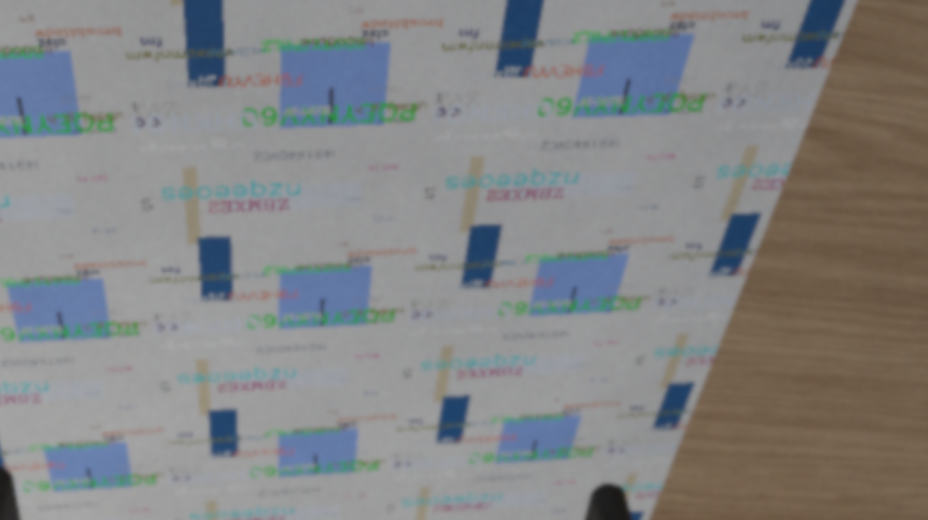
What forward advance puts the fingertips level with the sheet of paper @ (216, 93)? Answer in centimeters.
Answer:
8.7 cm
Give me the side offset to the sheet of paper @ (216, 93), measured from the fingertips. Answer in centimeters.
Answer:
left 1.7 cm
